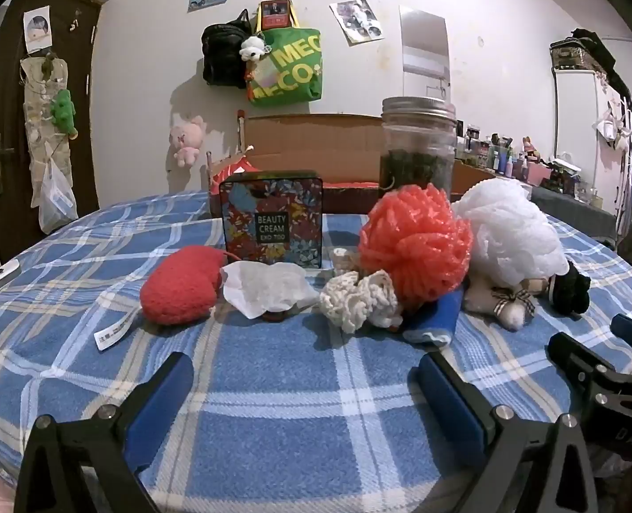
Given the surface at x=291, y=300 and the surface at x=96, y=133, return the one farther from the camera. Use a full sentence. Between the surface at x=291, y=300 and the surface at x=96, y=133, the more distant from the lens is the surface at x=96, y=133.
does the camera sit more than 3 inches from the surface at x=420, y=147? Yes
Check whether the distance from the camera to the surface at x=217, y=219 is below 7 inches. No
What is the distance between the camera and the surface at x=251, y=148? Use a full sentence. From where the picture was taken, the surface at x=251, y=148 is about 17.9 inches away.
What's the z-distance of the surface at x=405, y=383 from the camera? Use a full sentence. Looking through the camera, the surface at x=405, y=383 is about 4.0 inches away.
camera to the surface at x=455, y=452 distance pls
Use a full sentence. The range from the camera to the surface at x=455, y=452 is 2.6 inches.
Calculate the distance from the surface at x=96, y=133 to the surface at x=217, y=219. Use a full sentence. A straight line from the surface at x=96, y=133 to the surface at x=217, y=219 would be 62.1 inches long.
